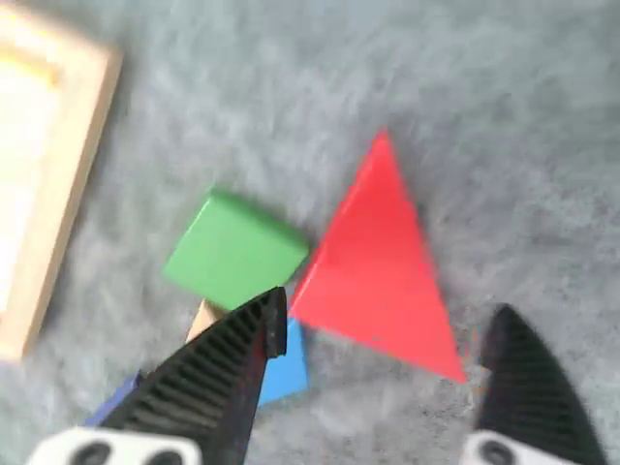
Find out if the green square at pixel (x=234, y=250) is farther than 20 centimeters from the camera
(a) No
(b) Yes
a
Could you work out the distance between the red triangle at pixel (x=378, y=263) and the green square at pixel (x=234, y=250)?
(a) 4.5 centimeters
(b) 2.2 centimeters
a
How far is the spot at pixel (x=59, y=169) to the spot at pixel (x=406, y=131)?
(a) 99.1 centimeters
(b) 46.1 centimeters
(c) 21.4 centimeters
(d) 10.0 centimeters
d
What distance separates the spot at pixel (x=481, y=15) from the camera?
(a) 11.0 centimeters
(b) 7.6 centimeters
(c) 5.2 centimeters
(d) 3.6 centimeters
a
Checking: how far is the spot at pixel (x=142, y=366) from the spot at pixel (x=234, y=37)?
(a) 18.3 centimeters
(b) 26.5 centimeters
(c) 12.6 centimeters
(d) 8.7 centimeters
c
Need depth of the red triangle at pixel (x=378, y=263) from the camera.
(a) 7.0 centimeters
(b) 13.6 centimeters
b
